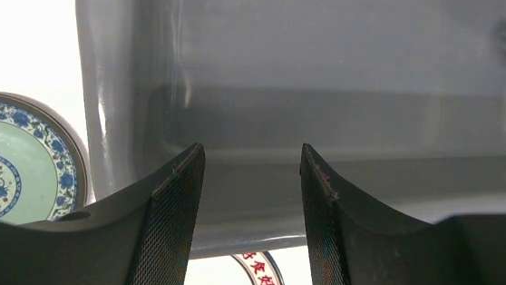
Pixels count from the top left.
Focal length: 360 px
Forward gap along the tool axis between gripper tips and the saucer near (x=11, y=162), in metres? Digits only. 0.060
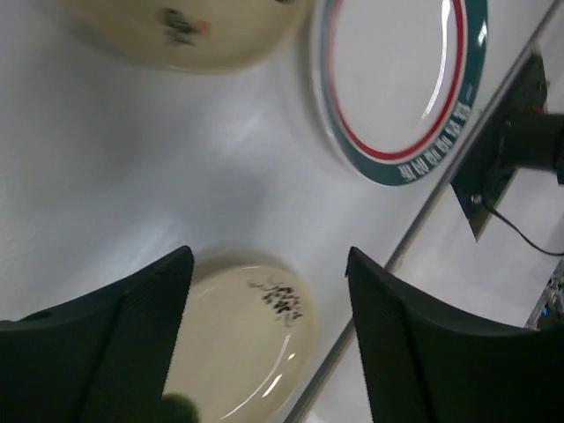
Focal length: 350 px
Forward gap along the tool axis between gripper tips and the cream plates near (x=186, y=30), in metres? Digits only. 0.102
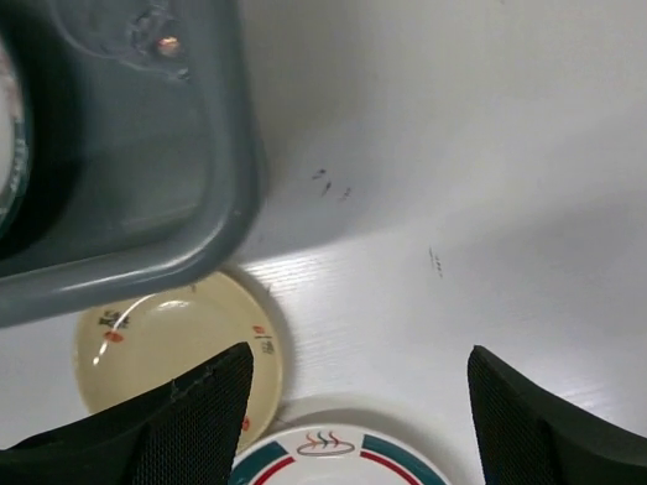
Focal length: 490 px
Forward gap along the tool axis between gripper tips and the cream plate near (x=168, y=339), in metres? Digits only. 0.117
